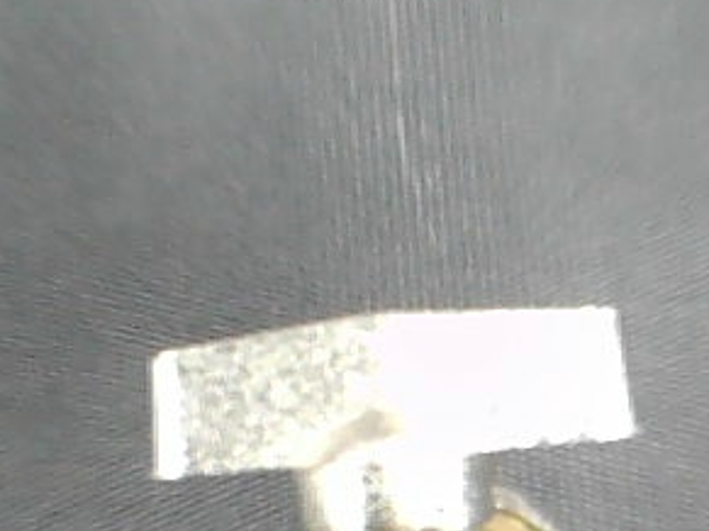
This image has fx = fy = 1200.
The z-distance from the camera to point (x=335, y=183) is 259mm.
Between point (x=439, y=57) and point (x=490, y=366), the one more in the foreground is point (x=490, y=366).
The camera is separated from point (x=64, y=276) by 258mm.
The estimated depth of point (x=559, y=461) from the camera is 247mm.
From the lens, point (x=551, y=69) is about 263mm away.
